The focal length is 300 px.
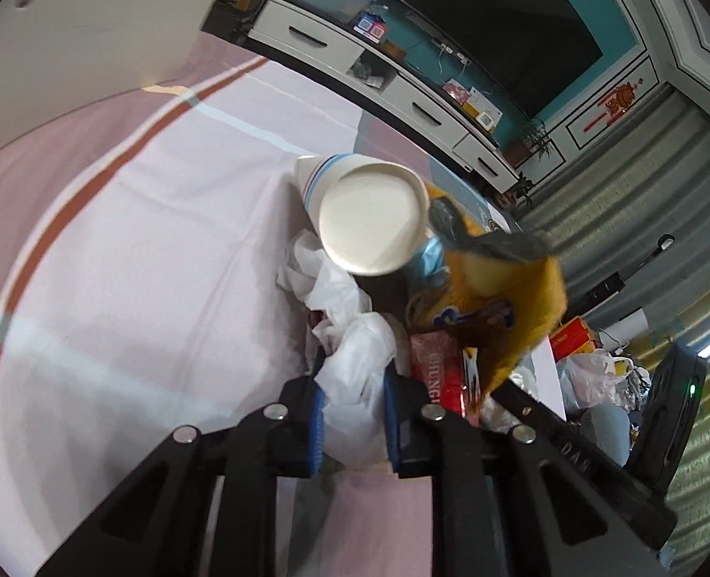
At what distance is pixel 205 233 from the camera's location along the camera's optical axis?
14.1cm

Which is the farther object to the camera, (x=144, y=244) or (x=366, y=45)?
(x=366, y=45)

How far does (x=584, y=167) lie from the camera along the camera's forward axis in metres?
1.936

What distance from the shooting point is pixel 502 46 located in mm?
1292

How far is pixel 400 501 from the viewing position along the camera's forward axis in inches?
5.12

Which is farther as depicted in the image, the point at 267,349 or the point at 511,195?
the point at 511,195

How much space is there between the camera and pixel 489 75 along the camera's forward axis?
58.72 inches

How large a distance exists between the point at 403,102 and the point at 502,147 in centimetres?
99.1

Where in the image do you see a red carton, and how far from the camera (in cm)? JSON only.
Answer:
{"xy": [434, 372], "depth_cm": 10.6}

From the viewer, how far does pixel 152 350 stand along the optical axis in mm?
100

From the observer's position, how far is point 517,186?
7.196 ft

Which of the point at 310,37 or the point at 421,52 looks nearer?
the point at 310,37

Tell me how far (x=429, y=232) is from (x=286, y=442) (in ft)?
0.336

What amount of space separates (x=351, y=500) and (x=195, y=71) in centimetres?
35.4

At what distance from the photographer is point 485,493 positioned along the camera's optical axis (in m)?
0.045

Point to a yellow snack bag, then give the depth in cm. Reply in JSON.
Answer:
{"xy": [504, 303], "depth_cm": 8.6}

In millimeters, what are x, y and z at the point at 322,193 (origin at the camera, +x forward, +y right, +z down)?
(120, -14, -40)

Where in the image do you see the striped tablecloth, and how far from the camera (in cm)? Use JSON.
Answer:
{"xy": [121, 269], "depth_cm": 10.4}

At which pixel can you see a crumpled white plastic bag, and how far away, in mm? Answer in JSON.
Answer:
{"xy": [357, 382], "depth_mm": 100}

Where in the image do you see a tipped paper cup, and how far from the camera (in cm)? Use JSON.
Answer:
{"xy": [364, 212], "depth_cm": 12.2}

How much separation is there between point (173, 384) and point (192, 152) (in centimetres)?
14.4

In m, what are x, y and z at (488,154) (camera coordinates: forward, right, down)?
(1.785, 0.936, -0.934)
